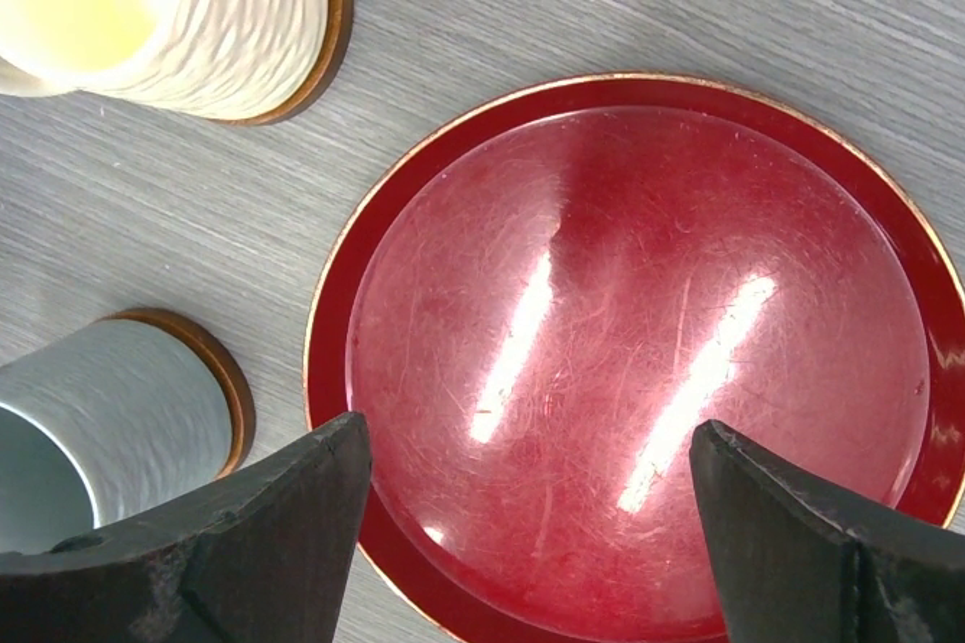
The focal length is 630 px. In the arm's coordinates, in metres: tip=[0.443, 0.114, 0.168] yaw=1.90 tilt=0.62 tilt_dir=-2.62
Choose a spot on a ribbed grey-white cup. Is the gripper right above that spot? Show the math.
Ribbed grey-white cup: at (83, 434)
Going straight down, the gripper lands at: (578, 308)
Error right in the picture ≈ -0.197 m
Error up in the picture ≈ -0.042 m
Picture right, in the arm's axes = (cos(yaw), sin(yaw)) = (cos(1.90), sin(1.90)) = (-0.323, 0.946)
Picture up, in the arm's axes = (-sin(yaw), cos(yaw)) = (-0.946, -0.323)
Move = error right × picture right + error up × picture up = -0.197 × (-0.323, 0.946) + (-0.042) × (-0.946, -0.323) = (0.103, -0.173) m
Target = tip + move = (0.443, 0.114) + (0.103, -0.173) = (0.546, -0.059) m
Length of the move = √(0.103² + (-0.173)²) = 0.201 m
Lined up (within 0.02 m)? 0.201 ≥ 0.02, so no
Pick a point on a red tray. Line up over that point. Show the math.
Red tray: at (636, 263)
Going straight down, the gripper lands at: (578, 308)
Error right in the picture ≈ 0.026 m
Error up in the picture ≈ 0.022 m
Picture right, in the arm's axes = (cos(yaw), sin(yaw)) = (cos(1.90), sin(1.90)) = (-0.323, 0.946)
Picture up, in the arm's axes = (-sin(yaw), cos(yaw)) = (-0.946, -0.323)
Move = error right × picture right + error up × picture up = 0.026 × (-0.323, 0.946) + 0.022 × (-0.946, -0.323) = (-0.029, 0.017) m
Target = tip + move = (0.443, 0.114) + (-0.029, 0.017) = (0.414, 0.131) m
Length of the move = √((-0.029)² + 0.017²) = 0.034 m
Lined up before moving (within 0.02 m)? 0.034 ≥ 0.02, so no
